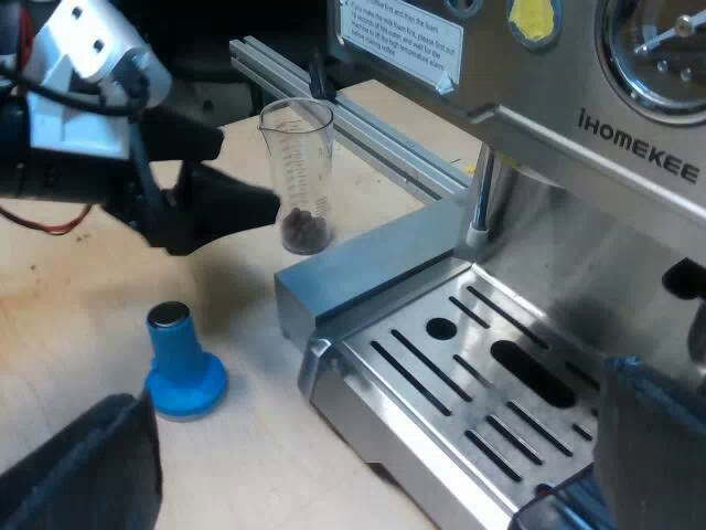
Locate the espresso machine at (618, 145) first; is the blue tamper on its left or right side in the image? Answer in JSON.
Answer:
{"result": "left"}
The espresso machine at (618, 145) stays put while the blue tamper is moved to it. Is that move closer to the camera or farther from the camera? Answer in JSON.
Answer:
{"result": "closer"}
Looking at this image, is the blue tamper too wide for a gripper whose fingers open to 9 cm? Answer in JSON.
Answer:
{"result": false}
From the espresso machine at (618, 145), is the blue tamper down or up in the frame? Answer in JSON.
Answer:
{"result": "down"}
